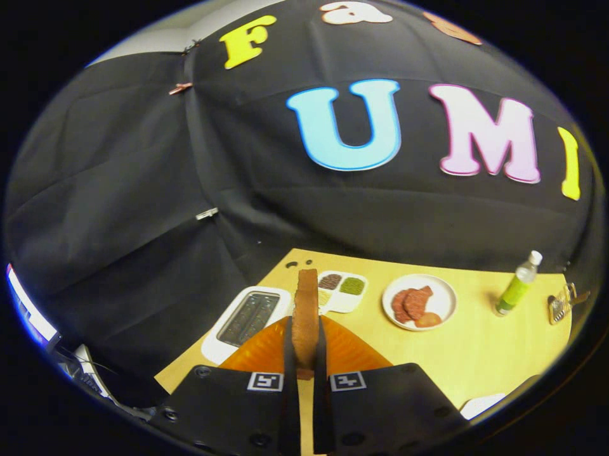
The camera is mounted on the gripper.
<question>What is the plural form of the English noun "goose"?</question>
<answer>Geese</answer>
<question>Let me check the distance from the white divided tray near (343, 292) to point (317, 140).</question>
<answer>My estimate is 0.515 m.</answer>
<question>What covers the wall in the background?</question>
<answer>Black fabric</answer>
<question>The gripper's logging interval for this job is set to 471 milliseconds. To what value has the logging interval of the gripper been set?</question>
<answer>471 milliseconds</answer>
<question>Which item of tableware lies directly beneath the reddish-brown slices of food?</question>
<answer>A white plate</answer>
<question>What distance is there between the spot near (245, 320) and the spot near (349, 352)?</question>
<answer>Somewhere around 0.298 m.</answer>
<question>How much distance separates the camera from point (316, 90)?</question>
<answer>Roughly 0.492 m from the viewpoint.</answer>
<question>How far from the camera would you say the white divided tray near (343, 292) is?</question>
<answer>It's 0.535 m away.</answer>
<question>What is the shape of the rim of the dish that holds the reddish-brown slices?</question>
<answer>Round</answer>
